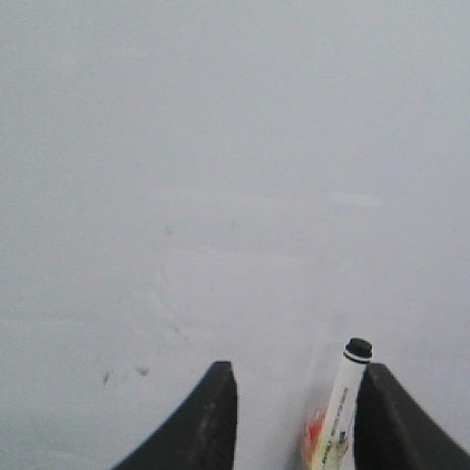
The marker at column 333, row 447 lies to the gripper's right.
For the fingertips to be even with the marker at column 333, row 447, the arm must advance 15.4 cm.
